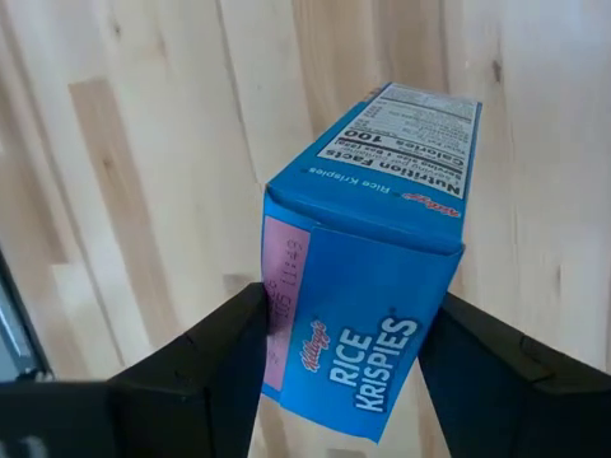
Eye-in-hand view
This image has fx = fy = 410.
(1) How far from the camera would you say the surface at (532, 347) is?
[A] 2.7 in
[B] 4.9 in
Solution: [A] 2.7 in
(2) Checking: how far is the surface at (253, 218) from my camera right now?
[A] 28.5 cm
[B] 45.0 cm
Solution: [A] 28.5 cm
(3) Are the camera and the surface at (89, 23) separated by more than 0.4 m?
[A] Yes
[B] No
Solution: [B] No
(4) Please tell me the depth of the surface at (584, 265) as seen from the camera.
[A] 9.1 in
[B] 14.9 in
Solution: [A] 9.1 in
